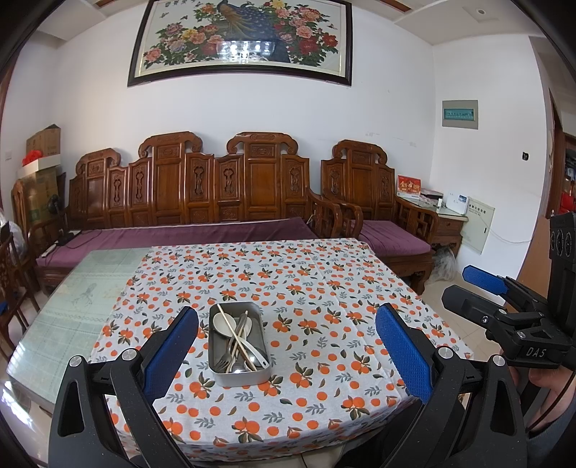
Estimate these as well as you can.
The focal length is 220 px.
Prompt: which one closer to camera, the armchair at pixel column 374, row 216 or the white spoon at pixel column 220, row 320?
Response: That would be the white spoon.

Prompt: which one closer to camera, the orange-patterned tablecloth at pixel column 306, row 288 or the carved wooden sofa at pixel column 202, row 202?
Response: That would be the orange-patterned tablecloth.

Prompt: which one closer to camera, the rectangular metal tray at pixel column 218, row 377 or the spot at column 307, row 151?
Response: That would be the rectangular metal tray at pixel column 218, row 377.

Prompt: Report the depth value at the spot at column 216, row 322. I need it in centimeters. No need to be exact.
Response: Roughly 47 centimeters.

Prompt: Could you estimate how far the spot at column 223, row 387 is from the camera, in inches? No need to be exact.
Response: It's 14 inches away.

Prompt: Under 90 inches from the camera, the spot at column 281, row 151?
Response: Yes

